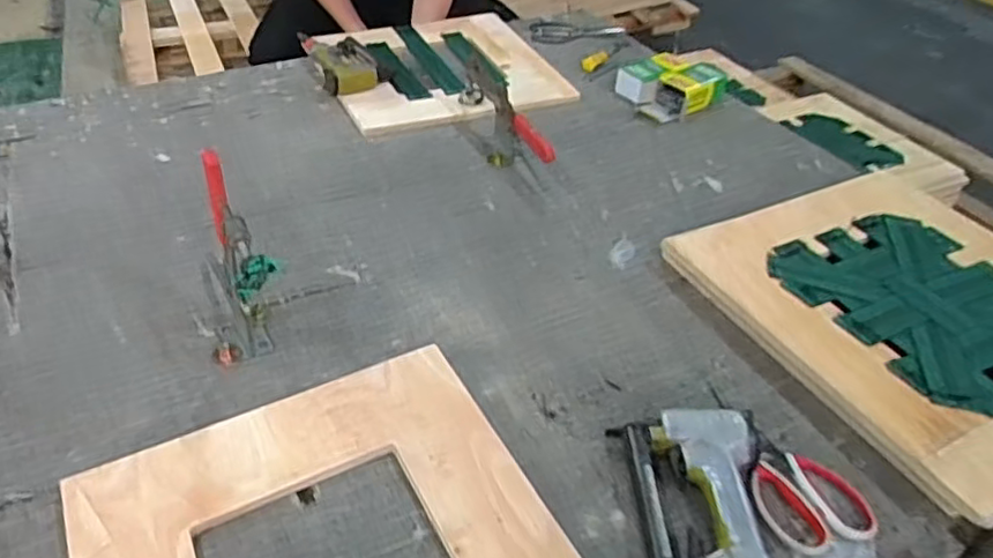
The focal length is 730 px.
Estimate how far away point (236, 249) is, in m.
0.742
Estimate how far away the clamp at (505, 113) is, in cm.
117.9
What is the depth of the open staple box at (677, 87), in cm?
132.1
